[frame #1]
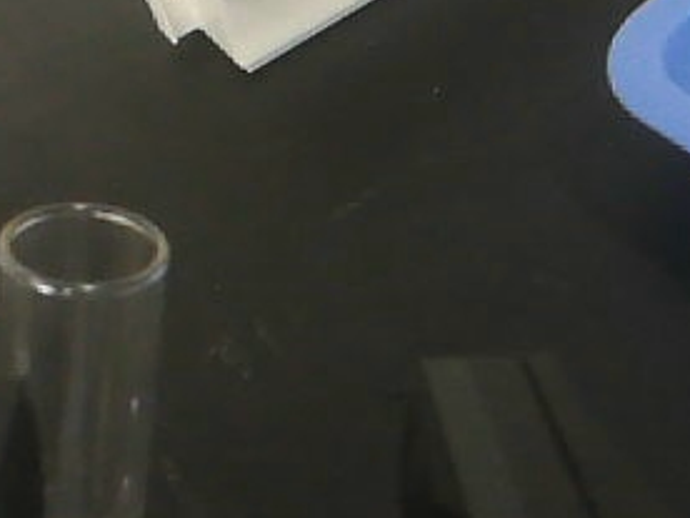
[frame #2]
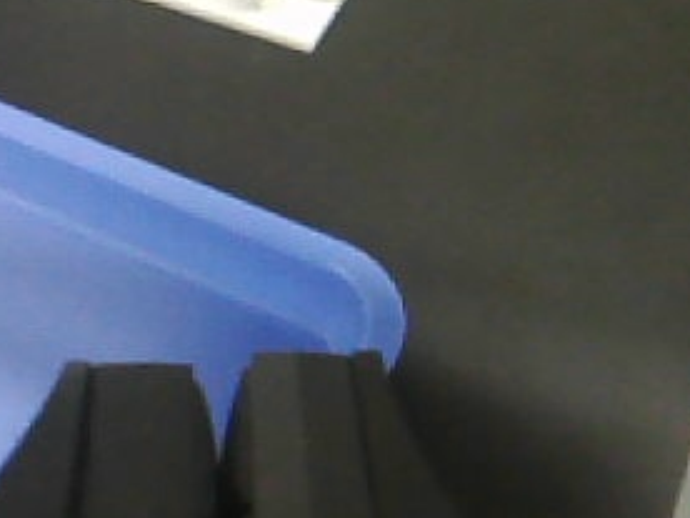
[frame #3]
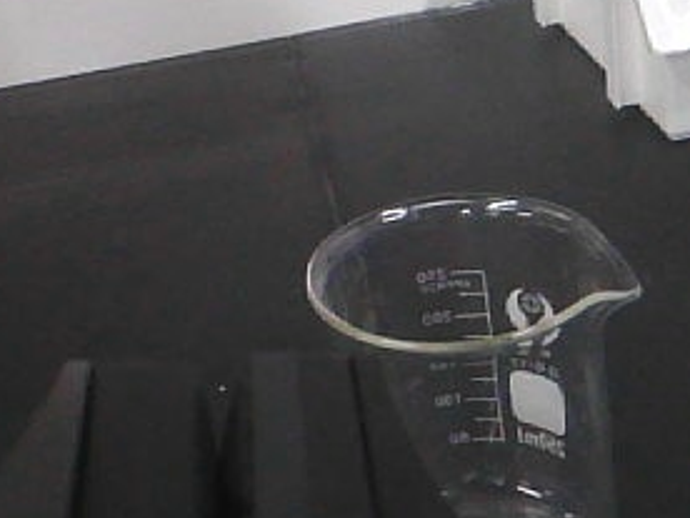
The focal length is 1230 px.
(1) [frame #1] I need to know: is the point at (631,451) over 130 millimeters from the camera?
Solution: Yes.
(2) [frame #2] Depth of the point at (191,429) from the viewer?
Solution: The depth is 108 millimeters.
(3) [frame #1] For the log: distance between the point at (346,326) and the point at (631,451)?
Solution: I'd say 83 millimeters.
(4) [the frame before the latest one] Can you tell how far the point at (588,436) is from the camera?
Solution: Around 470 millimeters.
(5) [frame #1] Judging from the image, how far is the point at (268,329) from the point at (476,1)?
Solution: 148 millimeters
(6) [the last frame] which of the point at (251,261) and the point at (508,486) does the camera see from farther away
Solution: That would be the point at (251,261).
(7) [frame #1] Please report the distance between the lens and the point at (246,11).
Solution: Its depth is about 412 millimeters.
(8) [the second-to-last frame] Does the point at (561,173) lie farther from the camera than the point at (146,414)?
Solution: Yes.
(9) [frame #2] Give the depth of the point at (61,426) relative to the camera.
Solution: 107 millimeters from the camera.
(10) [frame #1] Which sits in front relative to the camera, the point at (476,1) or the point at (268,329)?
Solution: It looks like the point at (268,329) is nearer.
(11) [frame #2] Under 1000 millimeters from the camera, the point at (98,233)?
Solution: Yes.
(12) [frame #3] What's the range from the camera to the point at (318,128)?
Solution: I'd estimate 668 millimeters.
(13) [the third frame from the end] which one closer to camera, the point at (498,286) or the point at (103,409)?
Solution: The point at (103,409) is the nearer one.
